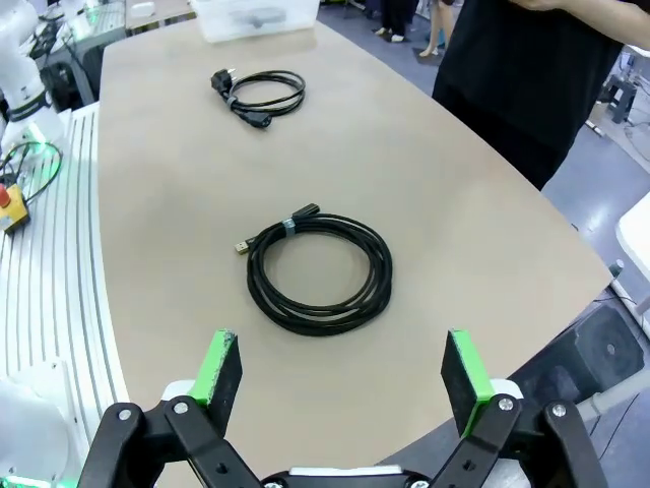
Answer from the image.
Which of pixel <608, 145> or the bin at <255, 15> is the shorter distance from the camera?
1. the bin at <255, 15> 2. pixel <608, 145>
1
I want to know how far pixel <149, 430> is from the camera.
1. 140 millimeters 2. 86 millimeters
2
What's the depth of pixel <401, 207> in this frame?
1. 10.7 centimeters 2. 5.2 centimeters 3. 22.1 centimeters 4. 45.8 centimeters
4
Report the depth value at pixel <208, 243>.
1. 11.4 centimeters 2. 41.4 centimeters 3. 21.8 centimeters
2
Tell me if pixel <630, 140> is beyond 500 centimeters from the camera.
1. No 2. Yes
1
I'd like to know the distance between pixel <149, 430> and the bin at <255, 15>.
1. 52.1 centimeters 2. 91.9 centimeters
2
